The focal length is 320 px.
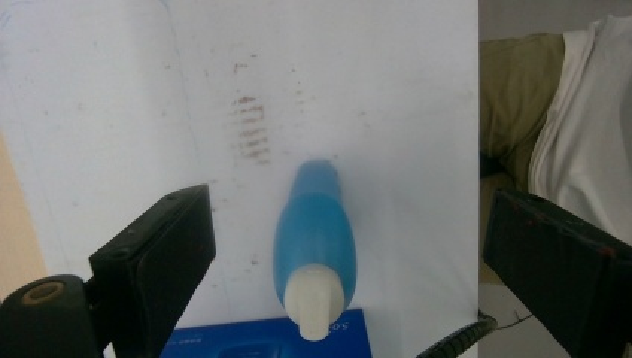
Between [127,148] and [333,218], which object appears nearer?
[333,218]

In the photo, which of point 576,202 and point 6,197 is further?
point 576,202

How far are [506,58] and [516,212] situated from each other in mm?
434

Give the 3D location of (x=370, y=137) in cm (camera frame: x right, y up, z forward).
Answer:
(5.9, 4.5, 35.0)

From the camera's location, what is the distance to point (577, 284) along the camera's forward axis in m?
0.066

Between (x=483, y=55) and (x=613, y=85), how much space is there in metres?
0.148

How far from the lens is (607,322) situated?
6.2 centimetres

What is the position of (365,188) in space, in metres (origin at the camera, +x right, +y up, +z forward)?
(0.055, -0.010, 0.361)

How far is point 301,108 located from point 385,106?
0.089 m

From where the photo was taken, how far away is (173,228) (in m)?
0.075

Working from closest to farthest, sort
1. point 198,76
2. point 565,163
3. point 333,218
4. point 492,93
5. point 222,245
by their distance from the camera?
1. point 333,218
2. point 198,76
3. point 222,245
4. point 565,163
5. point 492,93

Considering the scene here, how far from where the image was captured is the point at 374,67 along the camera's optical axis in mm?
340

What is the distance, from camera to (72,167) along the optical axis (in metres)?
0.352

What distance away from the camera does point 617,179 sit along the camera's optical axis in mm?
367

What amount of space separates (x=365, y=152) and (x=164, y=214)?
291mm

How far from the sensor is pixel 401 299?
15.33 inches

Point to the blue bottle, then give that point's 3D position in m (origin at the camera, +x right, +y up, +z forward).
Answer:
(315, 242), at (0.000, -0.038, 0.197)

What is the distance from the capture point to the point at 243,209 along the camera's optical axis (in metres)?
0.363
